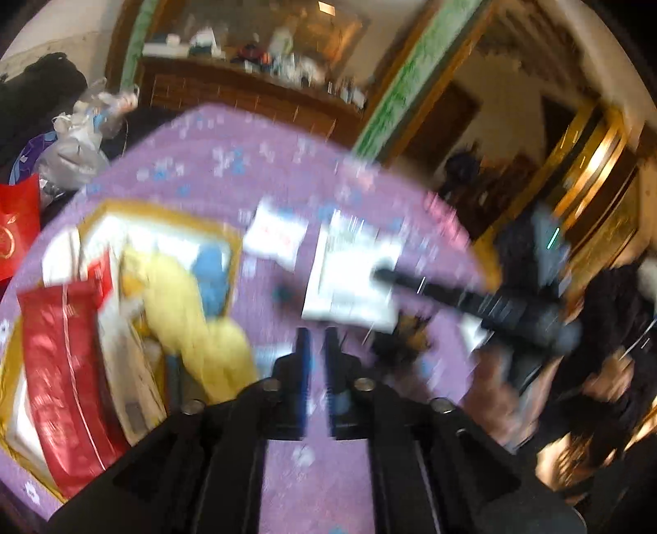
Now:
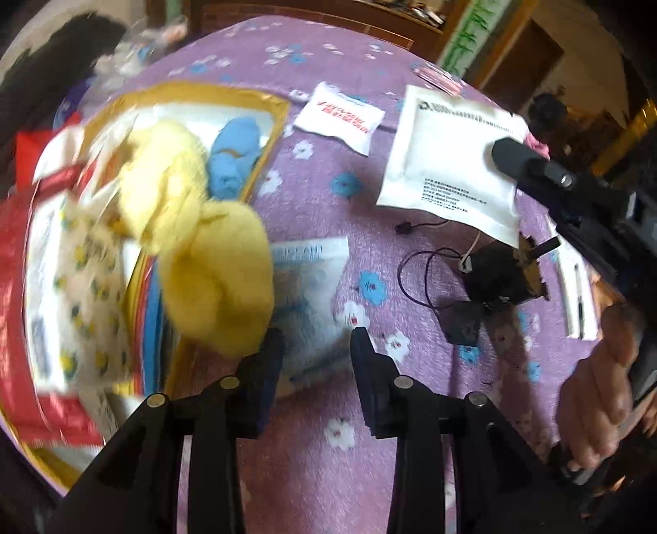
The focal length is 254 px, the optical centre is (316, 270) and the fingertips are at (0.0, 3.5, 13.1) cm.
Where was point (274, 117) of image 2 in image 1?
[232, 246]
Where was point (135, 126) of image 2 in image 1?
[128, 243]
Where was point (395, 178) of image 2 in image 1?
[312, 296]
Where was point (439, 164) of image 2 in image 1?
[341, 283]
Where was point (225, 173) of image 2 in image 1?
[208, 298]
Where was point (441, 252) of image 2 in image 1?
[349, 336]
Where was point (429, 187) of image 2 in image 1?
[335, 300]
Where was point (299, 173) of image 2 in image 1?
[248, 289]
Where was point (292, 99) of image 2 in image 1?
[240, 221]
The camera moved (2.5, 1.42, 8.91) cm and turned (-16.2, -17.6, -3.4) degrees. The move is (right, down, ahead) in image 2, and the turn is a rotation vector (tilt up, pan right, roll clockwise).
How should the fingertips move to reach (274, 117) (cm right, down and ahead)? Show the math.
Same point in image 1: (232, 246)
Lens distortion: too large to triangulate
Estimated depth ≈ 16.0 cm
Right of the camera ≈ -3.1 cm
Down from the camera ≈ -11.2 cm
Offset = (right, down, depth) - fingertips = (-3.1, -11.2, 16.0) - (0.0, 3.5, 13.1) = (-3.1, -14.7, 2.9) cm
Between the fingers? no
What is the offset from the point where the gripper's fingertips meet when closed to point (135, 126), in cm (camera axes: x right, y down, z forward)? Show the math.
Same point in image 1: (128, 243)
Lens distortion: too large to triangulate
Estimated depth ≈ 16.1 cm
Right of the camera ≈ -16.8 cm
Down from the camera ≈ -13.3 cm
Offset = (right, down, depth) - fingertips = (-16.8, -13.3, 16.1) - (0.0, 3.5, 13.1) = (-16.8, -16.8, 3.0) cm
Between the fingers? no
